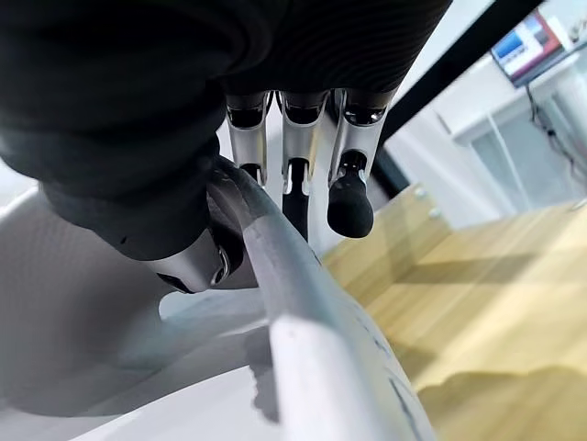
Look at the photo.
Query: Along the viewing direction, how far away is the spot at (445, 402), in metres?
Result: 0.097 m
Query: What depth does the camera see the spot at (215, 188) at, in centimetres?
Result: 8.8 cm
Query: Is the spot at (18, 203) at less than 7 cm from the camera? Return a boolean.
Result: False
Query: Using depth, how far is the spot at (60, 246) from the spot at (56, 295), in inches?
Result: 1.0 in
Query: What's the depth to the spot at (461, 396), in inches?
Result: 3.9 in
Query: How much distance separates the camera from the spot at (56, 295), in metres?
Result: 0.133 m
